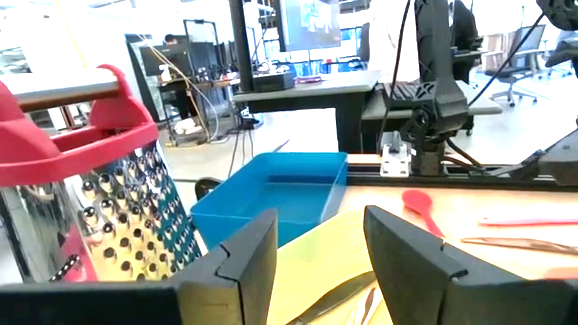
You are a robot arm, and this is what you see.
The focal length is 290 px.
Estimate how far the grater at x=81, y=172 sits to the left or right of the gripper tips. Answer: Left by 15.6 centimeters
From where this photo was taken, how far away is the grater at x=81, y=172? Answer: 20.1 centimeters
